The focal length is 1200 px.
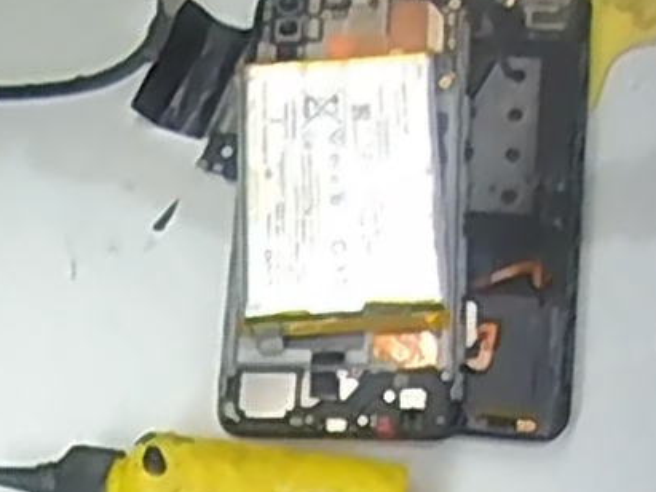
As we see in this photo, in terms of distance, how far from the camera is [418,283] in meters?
0.363

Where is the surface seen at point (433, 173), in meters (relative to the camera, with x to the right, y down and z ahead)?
(0.033, -0.022, 0.378)

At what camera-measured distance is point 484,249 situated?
385 mm

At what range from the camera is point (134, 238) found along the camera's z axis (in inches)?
15.43

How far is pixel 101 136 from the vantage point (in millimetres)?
406

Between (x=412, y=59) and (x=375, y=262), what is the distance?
72mm

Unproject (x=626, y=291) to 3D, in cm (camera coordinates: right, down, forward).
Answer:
(9.3, 1.4, 37.1)

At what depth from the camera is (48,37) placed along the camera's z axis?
0.412 metres

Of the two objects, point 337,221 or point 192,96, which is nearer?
point 337,221

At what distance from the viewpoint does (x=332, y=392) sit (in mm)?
354

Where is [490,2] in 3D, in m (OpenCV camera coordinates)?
(0.056, -0.084, 0.421)

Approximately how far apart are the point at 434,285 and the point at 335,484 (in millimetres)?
75

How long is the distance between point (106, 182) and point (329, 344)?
9.6 cm

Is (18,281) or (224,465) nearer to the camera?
(224,465)

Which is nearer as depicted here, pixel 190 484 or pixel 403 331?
pixel 190 484

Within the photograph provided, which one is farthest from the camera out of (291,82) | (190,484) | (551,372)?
(291,82)

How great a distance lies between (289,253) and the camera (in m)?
0.371

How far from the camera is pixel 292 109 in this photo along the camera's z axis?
39.1 cm

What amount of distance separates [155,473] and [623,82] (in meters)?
0.203

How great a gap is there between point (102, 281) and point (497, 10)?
6.42 inches

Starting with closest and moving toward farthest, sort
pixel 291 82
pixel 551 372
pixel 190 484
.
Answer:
pixel 190 484
pixel 551 372
pixel 291 82

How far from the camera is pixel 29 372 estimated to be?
0.373 meters

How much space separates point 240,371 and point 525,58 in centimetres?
14.6
